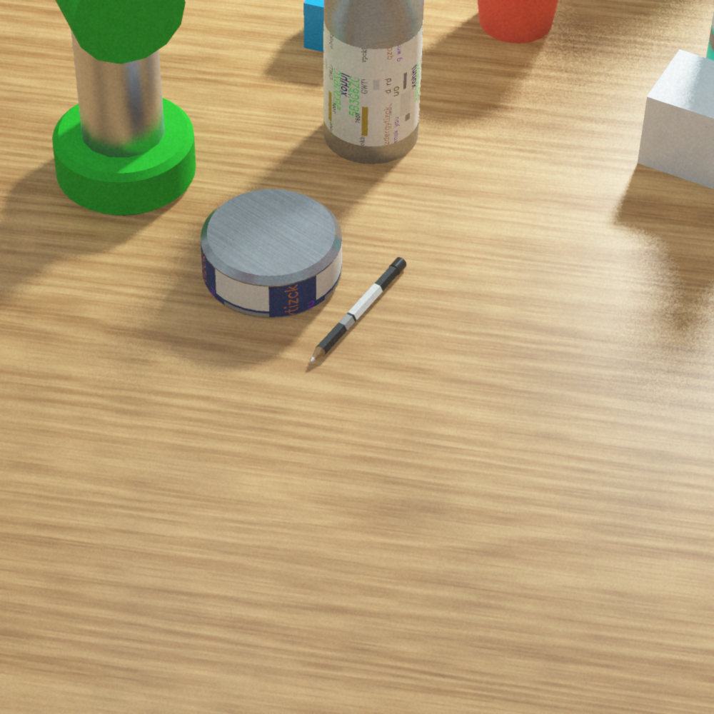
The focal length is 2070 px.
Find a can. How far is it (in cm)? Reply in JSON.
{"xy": [271, 253], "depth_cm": 122.9}
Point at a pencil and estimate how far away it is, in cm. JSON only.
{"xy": [359, 308], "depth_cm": 123.7}
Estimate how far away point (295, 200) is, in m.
1.262
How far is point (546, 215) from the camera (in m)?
1.308
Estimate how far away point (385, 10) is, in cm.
126.0
